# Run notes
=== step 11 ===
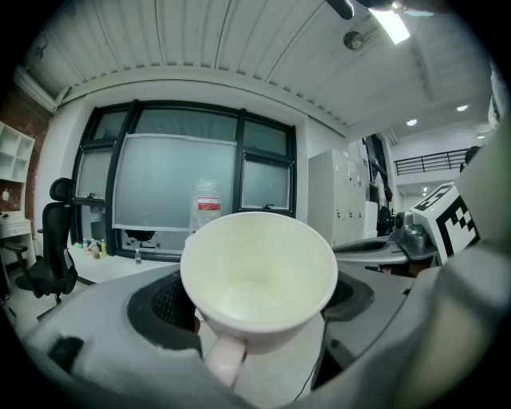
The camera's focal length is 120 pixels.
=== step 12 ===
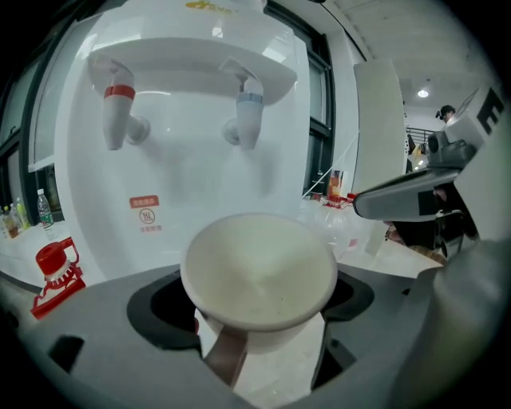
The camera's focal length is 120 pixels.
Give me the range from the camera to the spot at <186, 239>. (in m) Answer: The depth is 0.13 m.
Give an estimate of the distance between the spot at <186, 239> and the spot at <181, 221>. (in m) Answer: Around 0.02 m.
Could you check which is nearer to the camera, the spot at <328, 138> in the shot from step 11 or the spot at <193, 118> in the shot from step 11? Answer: the spot at <193, 118> in the shot from step 11
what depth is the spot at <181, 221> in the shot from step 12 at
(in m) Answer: I'd estimate 0.12 m.
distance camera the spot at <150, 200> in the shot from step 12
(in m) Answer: Roughly 0.10 m.
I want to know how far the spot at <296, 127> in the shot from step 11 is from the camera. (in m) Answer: That's 1.84 m.
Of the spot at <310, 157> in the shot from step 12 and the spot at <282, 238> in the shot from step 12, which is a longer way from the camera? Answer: The more distant is the spot at <310, 157> in the shot from step 12.
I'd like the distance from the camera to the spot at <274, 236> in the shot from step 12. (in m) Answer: Its depth is about 0.10 m.
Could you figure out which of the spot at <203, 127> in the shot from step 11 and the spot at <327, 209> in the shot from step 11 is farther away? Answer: The spot at <203, 127> in the shot from step 11 is the more distant one.
